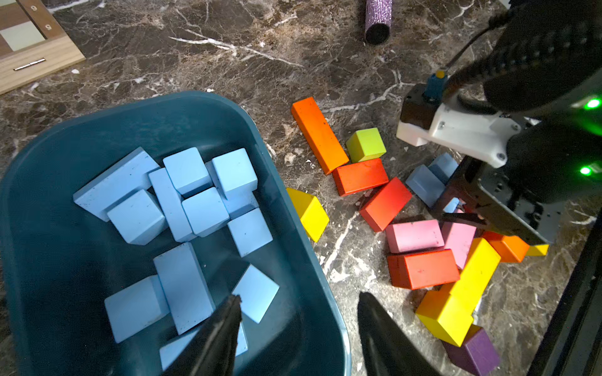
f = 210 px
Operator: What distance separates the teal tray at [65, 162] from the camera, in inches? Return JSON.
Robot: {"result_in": 6.2}
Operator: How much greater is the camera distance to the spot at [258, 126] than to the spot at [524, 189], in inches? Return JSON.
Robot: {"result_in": 3.4}
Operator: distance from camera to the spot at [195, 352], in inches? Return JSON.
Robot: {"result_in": 2.5}
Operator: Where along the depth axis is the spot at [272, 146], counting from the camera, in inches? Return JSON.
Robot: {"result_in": 9.7}
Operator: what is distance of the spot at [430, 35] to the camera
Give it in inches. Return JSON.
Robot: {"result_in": 14.7}
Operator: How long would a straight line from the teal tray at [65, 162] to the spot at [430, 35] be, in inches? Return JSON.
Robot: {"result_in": 20.5}
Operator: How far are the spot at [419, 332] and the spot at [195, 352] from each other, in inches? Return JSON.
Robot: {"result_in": 9.6}
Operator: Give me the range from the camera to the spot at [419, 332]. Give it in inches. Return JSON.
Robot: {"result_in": 8.6}
